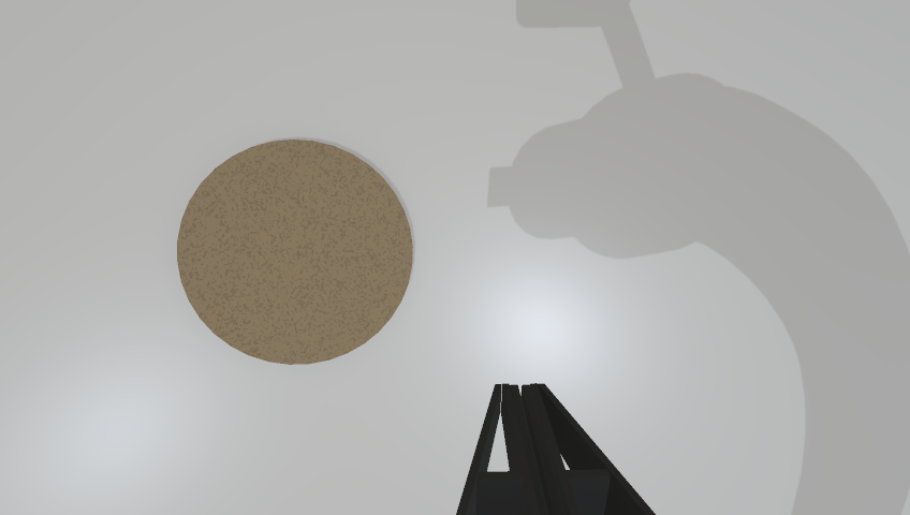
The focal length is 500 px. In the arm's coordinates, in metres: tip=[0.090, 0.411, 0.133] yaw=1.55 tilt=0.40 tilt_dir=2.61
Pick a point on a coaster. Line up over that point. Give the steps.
Coaster: pixel (294, 251)
Going straight down, the gripper lands at: (421, 306)
Gap right in the image ≈ -0.058 m
Gap up in the image ≈ 0.027 m
Image right, in the arm's axes = (cos(yaw), sin(yaw)) = (cos(1.55), sin(1.55)) = (0.021, 1.000)
Image up, in the arm's axes = (-sin(yaw), cos(yaw)) = (-1.000, 0.021)
Move = gap right * image right + gap up * image up = -0.058 * (0.021, 1.000) + 0.027 * (-1.000, 0.021) = (-0.028, -0.057) m
Target = tip + move = (0.090, 0.411) + (-0.028, -0.057) = (0.062, 0.354) m
Length of the move = sqrt((-0.028)^2 + (-0.057)^2) = 0.064 m
Lined up to begin with (within 0.02 m)? 0.064 >= 0.02, so no
